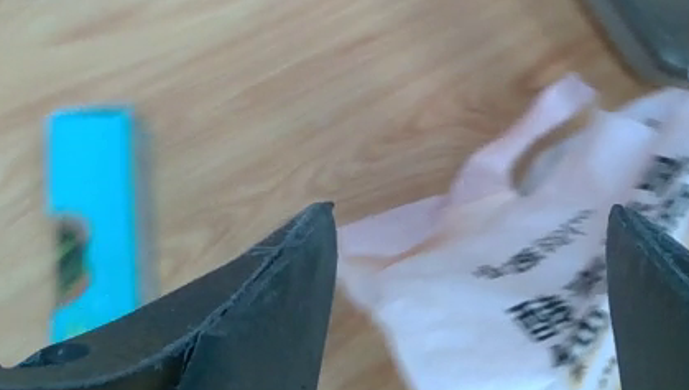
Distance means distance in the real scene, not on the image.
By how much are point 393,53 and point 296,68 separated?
64 millimetres

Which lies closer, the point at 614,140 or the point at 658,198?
the point at 658,198

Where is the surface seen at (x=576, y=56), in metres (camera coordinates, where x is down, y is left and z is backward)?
(-0.097, -0.163, -0.476)

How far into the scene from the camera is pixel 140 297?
15.51 inches

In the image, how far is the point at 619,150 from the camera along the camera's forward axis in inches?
12.51

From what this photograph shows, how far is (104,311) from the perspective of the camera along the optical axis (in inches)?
15.05

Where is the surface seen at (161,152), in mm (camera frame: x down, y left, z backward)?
(-27, 107, -452)

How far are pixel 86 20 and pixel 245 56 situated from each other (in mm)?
100

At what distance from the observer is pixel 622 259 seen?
0.409 feet

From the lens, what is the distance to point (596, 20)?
48.5 centimetres

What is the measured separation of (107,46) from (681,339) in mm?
439

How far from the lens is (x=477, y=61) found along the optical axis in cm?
47.4

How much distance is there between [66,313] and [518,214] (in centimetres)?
22.6

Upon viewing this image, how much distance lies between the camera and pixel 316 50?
0.47m

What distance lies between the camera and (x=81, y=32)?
1.543 feet

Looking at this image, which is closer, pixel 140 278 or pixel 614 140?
pixel 614 140

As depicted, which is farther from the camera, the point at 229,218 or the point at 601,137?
the point at 229,218

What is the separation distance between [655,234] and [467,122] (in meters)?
0.35

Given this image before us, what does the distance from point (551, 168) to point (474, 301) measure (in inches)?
4.11

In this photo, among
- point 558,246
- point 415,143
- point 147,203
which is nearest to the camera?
point 558,246

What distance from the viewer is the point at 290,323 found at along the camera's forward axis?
11.2 cm

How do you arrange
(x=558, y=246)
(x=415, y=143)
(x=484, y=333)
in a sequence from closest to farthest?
(x=484, y=333) < (x=558, y=246) < (x=415, y=143)

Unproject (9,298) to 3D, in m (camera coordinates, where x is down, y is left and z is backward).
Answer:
(0.055, 0.178, -0.431)
